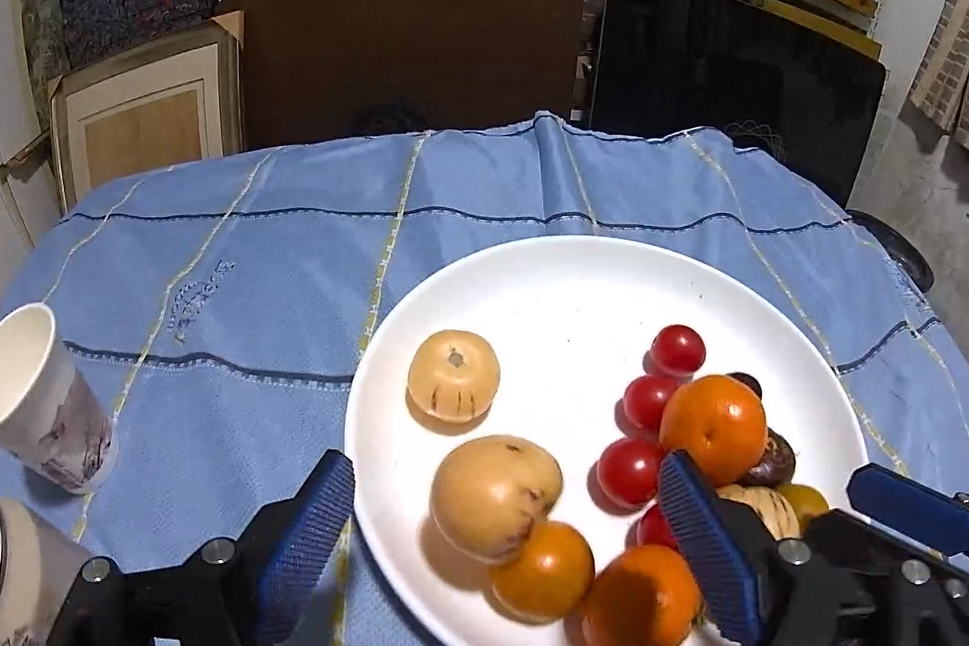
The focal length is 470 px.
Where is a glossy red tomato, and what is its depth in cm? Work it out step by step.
Location: (628, 465)
Edges: (621, 507), (633, 437)
Apparent size = sqrt((633 - 621)^2 + (507 - 437)^2) = 71 px
True size: about 3.0 cm
Depth = focal length * true size / apparent size = 470 * 3.0 / 71 = 19.9 cm
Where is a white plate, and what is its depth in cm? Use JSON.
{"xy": [570, 313], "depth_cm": 27.3}
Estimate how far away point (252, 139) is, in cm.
98.6
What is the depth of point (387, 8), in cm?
86.5
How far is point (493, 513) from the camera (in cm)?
13.8
